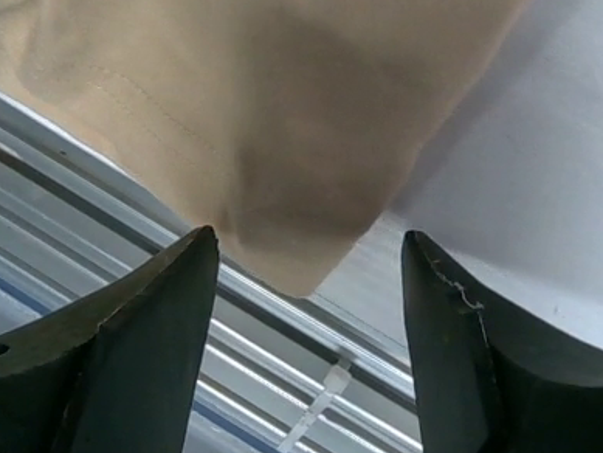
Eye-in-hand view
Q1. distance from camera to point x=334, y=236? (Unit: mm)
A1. 148 mm from the camera.

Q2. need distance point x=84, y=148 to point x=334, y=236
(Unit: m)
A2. Close to 0.090 m.

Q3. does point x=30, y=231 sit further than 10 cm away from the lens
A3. yep

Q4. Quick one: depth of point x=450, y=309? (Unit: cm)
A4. 9.7 cm from the camera.

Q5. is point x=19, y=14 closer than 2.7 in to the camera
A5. nope

